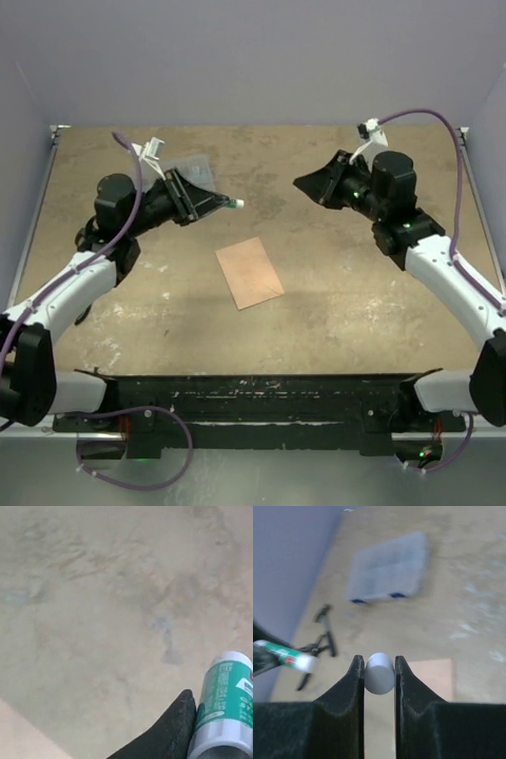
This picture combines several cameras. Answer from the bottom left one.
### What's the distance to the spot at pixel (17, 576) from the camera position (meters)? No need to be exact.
0.42 m.

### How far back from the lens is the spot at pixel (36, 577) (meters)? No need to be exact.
0.43 m.

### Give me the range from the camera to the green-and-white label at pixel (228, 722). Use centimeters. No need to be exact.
10 cm.

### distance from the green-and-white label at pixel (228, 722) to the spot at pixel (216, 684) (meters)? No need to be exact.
0.03 m.

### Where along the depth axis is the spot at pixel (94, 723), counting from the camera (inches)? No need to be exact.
17 in.

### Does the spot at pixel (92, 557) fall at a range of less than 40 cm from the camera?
No.

